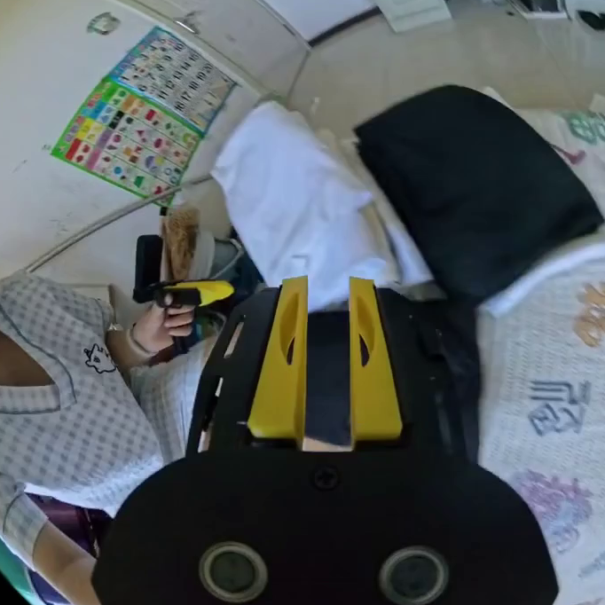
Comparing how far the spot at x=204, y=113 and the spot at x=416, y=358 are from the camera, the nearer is the spot at x=416, y=358.
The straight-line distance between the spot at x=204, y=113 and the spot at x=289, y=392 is 193.1 centimetres.
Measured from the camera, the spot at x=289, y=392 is 7.1 centimetres away.
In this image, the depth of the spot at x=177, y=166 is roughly 136.0 centimetres.
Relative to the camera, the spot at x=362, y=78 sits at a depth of 116.0 centimetres.
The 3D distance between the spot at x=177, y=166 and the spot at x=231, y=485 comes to 178.1 centimetres.
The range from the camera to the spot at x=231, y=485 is 4.6 centimetres.
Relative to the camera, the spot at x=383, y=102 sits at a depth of 104.8 centimetres.
